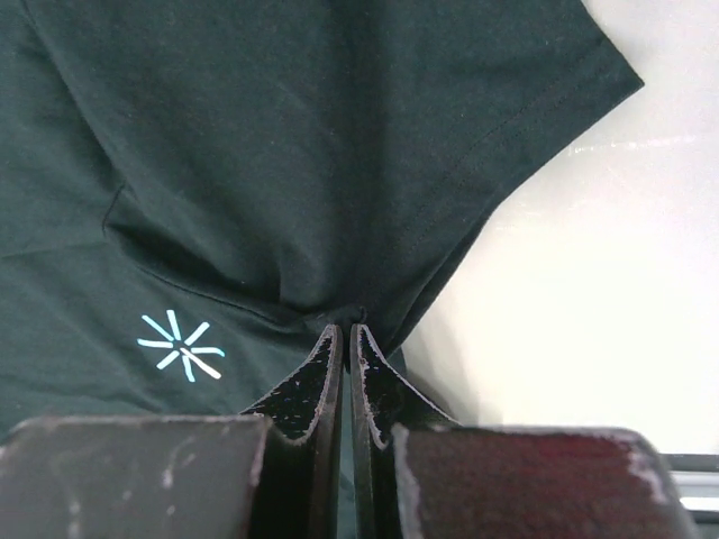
How much more distant from the viewpoint is the point at column 293, row 325 than the point at column 198, row 52?
=> Approximately 3.6 centimeters.
Where along the depth axis is the point at column 454, row 23, counting from the camera?
=> Approximately 14.7 centimeters.
Where along the depth axis is the point at column 211, row 314, counting from the camera?
=> Approximately 20.7 centimeters.
Is the point at column 294, row 58 less than 6.4 centimeters from the camera? (yes/no)
=> No.
please estimate depth for the point at column 98, row 413
=> Approximately 28.3 centimeters.
